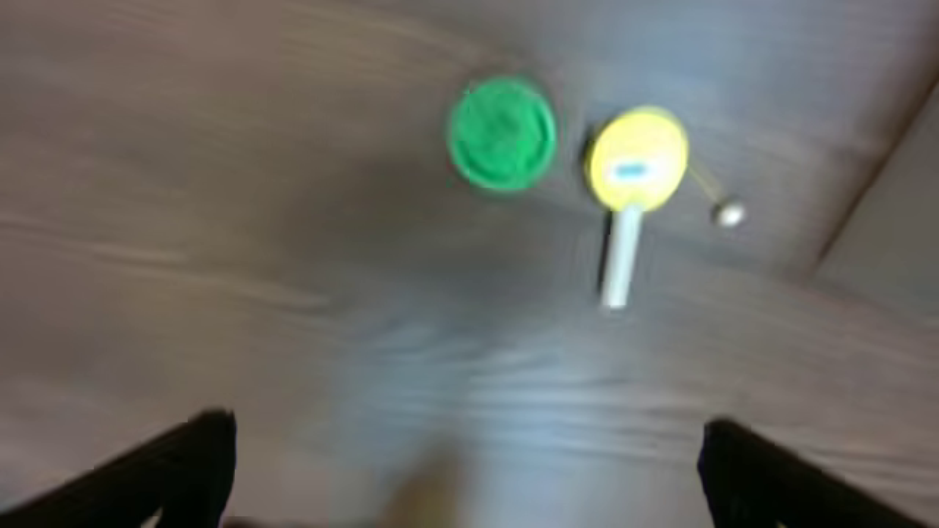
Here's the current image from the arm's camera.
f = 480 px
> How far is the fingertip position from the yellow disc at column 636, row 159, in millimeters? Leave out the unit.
192
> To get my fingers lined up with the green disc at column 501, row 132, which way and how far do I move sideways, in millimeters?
right by 15
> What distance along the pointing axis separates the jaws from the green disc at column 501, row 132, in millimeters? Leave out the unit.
176
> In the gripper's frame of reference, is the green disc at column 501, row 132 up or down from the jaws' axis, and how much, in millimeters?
up by 27
